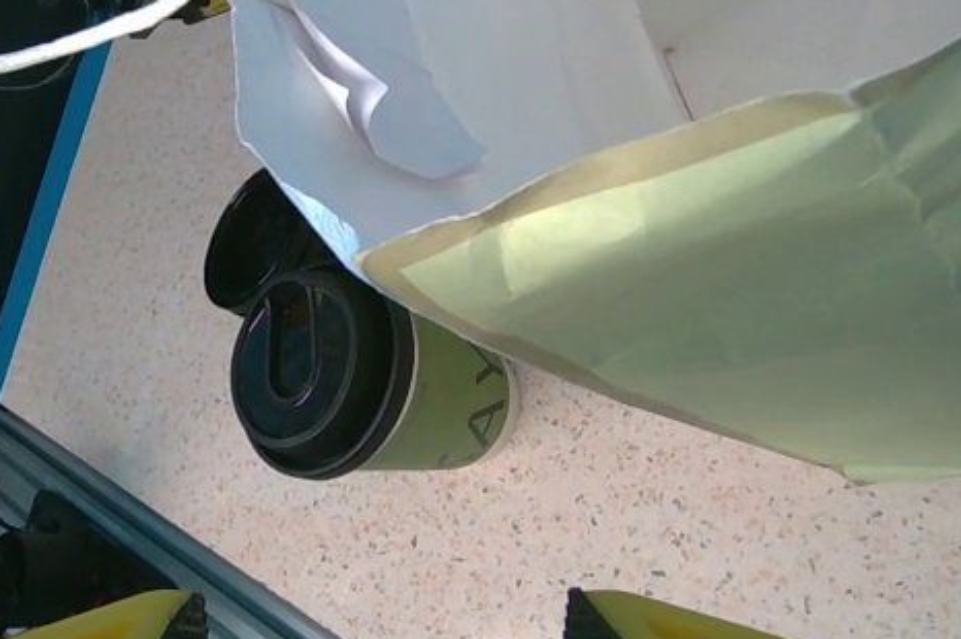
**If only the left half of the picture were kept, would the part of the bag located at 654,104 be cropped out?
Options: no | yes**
yes

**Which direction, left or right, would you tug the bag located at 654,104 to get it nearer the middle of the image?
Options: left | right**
left

